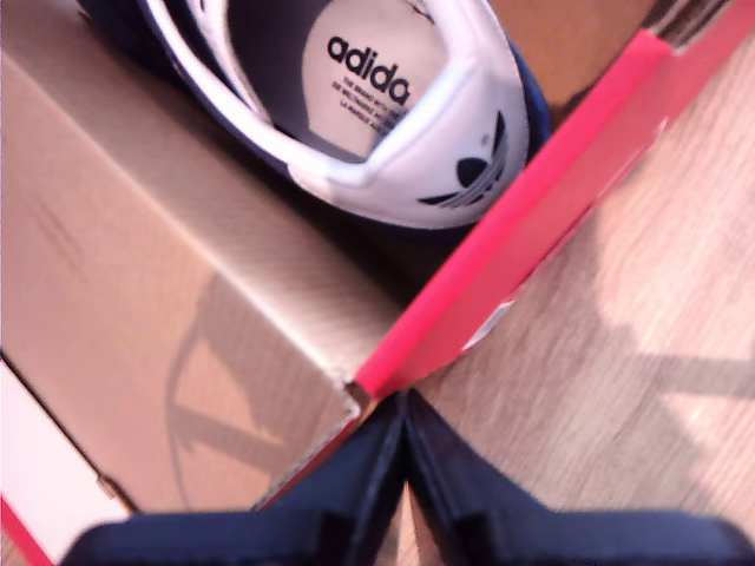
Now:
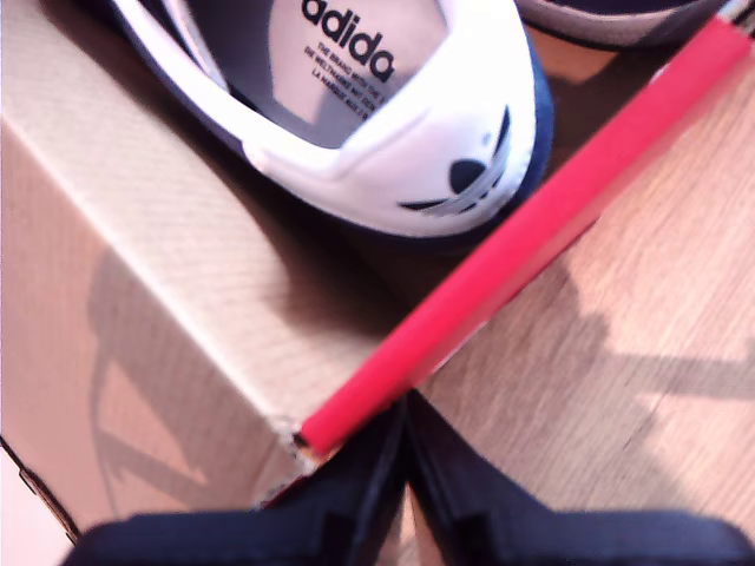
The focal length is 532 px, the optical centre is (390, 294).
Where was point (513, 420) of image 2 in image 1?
[513, 416]
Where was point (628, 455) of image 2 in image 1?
[618, 446]
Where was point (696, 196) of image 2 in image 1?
[670, 210]
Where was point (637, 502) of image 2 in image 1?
[628, 490]
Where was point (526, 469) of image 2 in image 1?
[526, 461]
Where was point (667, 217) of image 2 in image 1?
[645, 230]
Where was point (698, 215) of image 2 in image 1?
[673, 227]
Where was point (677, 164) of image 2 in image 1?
[652, 183]
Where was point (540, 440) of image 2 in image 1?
[538, 434]
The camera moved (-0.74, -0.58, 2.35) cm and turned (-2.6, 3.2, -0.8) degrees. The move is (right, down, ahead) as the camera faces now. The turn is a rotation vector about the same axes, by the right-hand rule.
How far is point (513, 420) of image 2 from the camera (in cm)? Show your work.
In image 1: (513, 416)
Lens distortion: small
Corrected for the turn = (513, 416) rotated by (2.6, -3.2, 0.8) degrees = (480, 391)
Disparity in x = 480 - 513 = -33 px
Pixels from centre = 480 - 390 = 90 px
Depth = (focal length * move right - pixels from centre * move ahead) / disparity = (532 * (-0.74) - 90 * 2.35) / (-33) = (-393.68 - 211.5) / (-33) = -605.18 / (-33) = 18.3 cm
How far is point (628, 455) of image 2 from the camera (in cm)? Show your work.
In image 1: (618, 446)
Lens distortion: small
Corrected for the turn = (618, 446) rotated by (2.6, -3.2, 0.8) degrees = (579, 420)
Disparity in x = 579 - 628 = -49 px
Pixels from centre = 579 - 390 = 189 px
Depth = (focal length * move right - pixels from centre * move ahead) / disparity = (532 * (-0.74) - 189 * 2.35) / (-49) = (-393.68 - 444.15) / (-49) = -837.83 / (-49) = 17.1 cm
